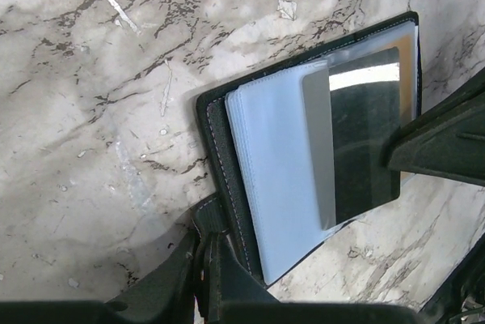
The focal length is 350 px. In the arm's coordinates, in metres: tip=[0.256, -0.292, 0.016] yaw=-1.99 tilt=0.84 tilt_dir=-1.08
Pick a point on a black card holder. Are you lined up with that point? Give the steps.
Black card holder: at (211, 111)
Going straight down, the gripper lands at: (197, 236)
Offset right in the picture ≈ 0.004 m
Offset up in the picture ≈ 0.053 m
Picture right, in the arm's axes = (cos(yaw), sin(yaw)) = (cos(-1.99), sin(-1.99)) = (-0.407, -0.913)
Picture up, in the arm's axes = (-sin(yaw), cos(yaw)) = (0.913, -0.407)
Move = offset right × picture right + offset up × picture up = 0.004 × (-0.407, -0.913) + 0.053 × (0.913, -0.407) = (0.047, -0.025) m
Target = tip + move = (0.256, -0.292) + (0.047, -0.025) = (0.303, -0.317) m
Length of the move = √(0.047² + (-0.025)²) = 0.053 m
Lined up (within 0.02 m)? 0.053 ≥ 0.02, so no
